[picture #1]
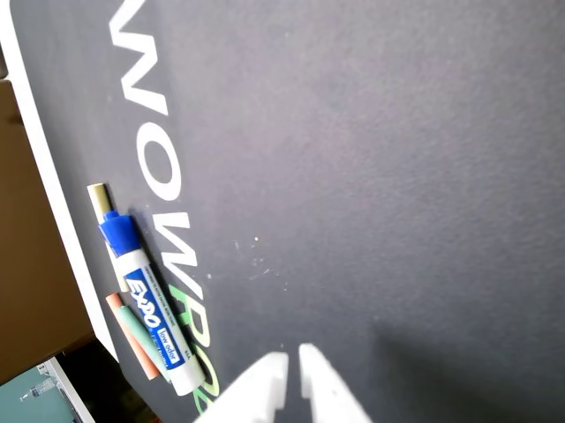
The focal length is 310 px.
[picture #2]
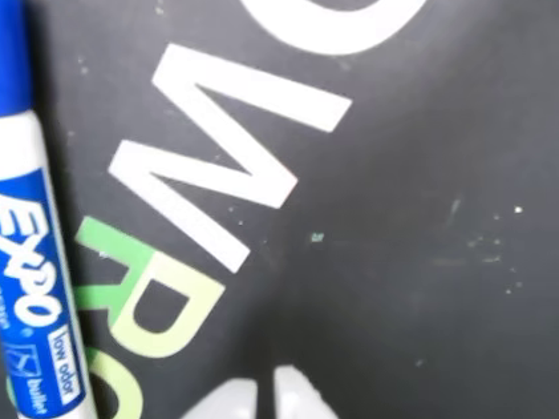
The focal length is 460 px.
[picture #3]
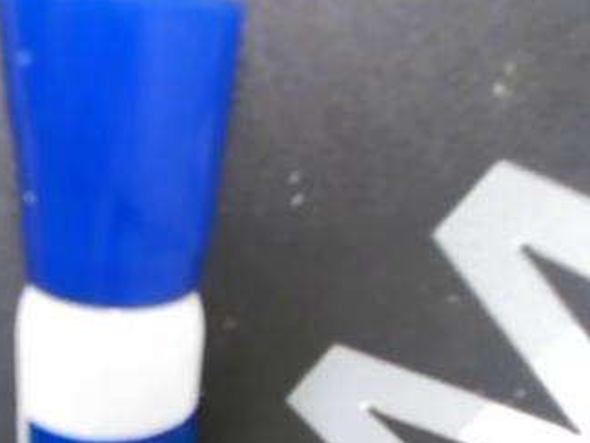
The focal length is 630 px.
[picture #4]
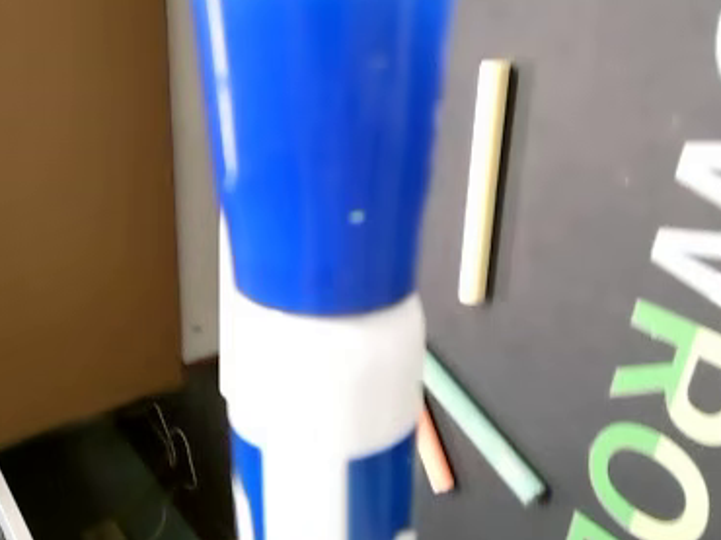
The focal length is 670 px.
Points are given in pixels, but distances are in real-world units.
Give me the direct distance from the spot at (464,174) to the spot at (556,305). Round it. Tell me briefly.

approx 2 in

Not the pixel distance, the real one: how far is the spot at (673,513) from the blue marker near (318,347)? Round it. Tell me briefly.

~7 in

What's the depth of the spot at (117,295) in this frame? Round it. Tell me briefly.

About 20 in.

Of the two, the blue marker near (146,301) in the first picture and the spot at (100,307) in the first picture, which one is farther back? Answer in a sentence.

The spot at (100,307) in the first picture is the farther one.

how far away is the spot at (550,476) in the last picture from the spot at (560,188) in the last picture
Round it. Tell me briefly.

Straight line: 4 in.

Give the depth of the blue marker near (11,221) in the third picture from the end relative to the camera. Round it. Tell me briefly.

4 in.

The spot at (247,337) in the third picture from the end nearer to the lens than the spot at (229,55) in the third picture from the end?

nope

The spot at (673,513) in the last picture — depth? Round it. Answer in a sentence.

It's about 8 in away.

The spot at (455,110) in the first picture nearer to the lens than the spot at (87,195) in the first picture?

yep

